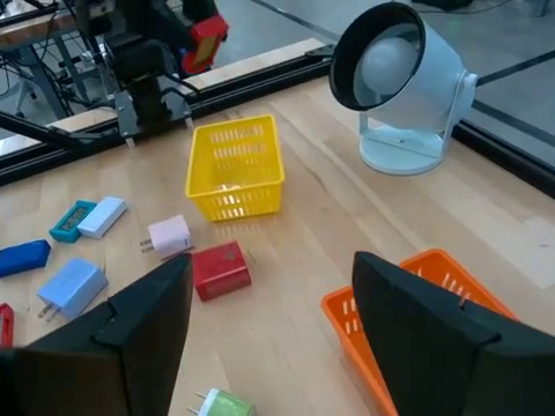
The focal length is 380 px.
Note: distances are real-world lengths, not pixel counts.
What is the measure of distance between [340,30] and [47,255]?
3296mm

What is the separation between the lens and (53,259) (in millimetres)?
444

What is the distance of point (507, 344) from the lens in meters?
0.061

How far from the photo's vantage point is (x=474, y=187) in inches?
17.61

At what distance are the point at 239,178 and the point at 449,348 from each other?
0.464 metres

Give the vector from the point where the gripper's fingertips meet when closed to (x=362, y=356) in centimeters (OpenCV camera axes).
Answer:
(6.9, 10.4, 20.6)

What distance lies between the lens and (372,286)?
0.095 meters

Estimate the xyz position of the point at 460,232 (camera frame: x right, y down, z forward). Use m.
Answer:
(0.186, 0.025, 0.402)

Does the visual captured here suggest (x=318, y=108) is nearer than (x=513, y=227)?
No

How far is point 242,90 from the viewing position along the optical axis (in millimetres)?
685

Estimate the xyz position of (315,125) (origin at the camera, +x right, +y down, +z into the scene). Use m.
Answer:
(0.057, -0.128, 0.590)

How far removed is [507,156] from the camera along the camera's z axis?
45.8 cm

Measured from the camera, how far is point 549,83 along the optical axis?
2254mm

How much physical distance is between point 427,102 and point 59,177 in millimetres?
542

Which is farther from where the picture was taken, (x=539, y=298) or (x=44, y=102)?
(x=44, y=102)

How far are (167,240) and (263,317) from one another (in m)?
0.139

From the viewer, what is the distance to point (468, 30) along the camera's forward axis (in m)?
2.935

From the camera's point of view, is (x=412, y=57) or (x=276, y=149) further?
(x=276, y=149)

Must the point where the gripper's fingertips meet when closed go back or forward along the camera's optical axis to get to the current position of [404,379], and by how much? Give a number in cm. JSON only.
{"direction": "back", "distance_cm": 2.7}

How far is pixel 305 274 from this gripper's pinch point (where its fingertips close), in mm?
282

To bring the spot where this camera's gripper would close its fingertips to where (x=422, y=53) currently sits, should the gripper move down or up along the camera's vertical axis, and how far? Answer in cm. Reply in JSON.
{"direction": "up", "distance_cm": 16.0}

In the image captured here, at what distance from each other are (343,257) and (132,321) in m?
0.347

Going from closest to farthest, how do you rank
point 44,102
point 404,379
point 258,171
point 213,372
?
1. point 404,379
2. point 213,372
3. point 258,171
4. point 44,102

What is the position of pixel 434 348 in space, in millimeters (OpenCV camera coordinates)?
(29, 26, 72)

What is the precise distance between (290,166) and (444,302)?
45.2 centimetres

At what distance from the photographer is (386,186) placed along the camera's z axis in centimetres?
46.7

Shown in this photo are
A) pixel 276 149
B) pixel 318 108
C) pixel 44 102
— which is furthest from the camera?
pixel 44 102
